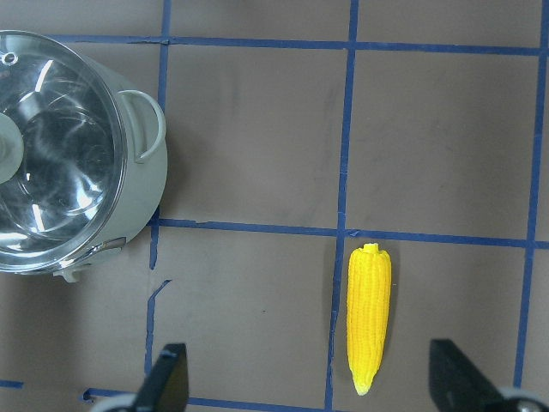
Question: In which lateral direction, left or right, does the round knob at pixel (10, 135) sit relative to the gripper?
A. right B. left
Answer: B. left

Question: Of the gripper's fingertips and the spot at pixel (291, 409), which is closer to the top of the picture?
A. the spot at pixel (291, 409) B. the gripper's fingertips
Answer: B. the gripper's fingertips

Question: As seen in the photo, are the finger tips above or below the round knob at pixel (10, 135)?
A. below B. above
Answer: A. below

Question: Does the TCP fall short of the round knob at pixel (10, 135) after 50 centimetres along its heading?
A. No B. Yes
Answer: A. No

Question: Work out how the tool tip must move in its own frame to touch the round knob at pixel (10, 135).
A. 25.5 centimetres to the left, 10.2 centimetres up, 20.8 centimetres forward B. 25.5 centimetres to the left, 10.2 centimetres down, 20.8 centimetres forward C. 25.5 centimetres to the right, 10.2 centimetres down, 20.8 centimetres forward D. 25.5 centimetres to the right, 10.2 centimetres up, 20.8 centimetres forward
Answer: A. 25.5 centimetres to the left, 10.2 centimetres up, 20.8 centimetres forward

